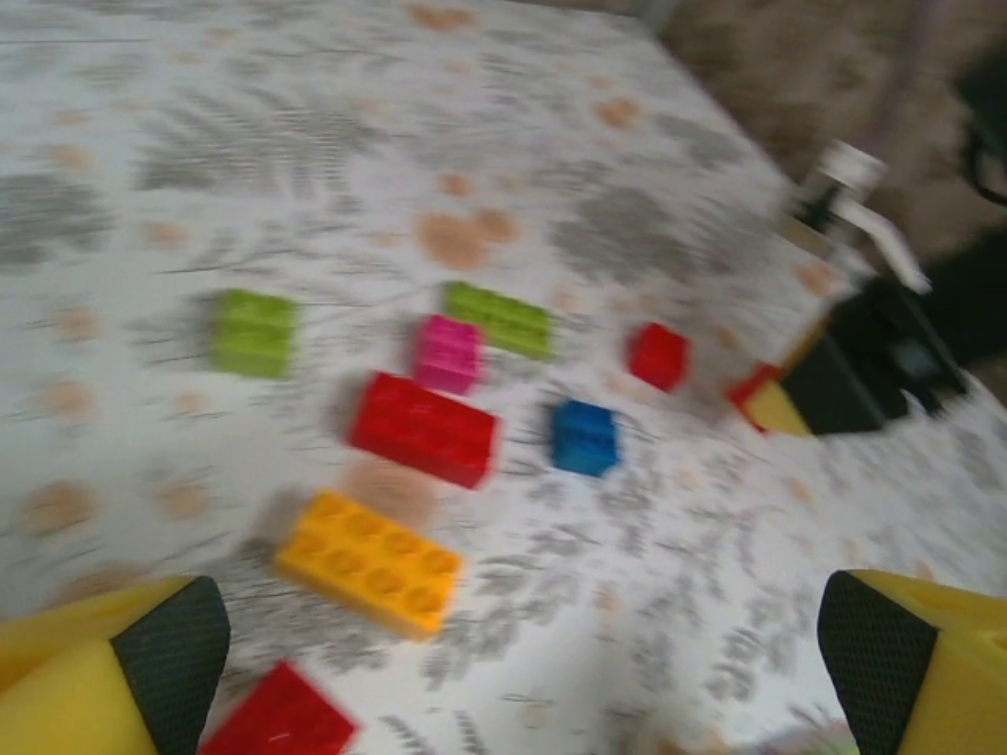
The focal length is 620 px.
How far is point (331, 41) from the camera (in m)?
0.43
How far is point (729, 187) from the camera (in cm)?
59.5
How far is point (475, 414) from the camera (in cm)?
28.4
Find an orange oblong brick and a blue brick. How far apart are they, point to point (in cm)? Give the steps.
Orange oblong brick: at (370, 559), depth ≈ 22.5 cm
Blue brick: at (584, 436), depth ≈ 30.6 cm
Difference in the image plane ≈ 9.6 cm
Depth difference = 30.6 - 22.5 = 8.1 cm
Straight-line distance = √(difference in the image plane² + depth difference²) = √(9.6² + 8.1²) = 12.6 cm
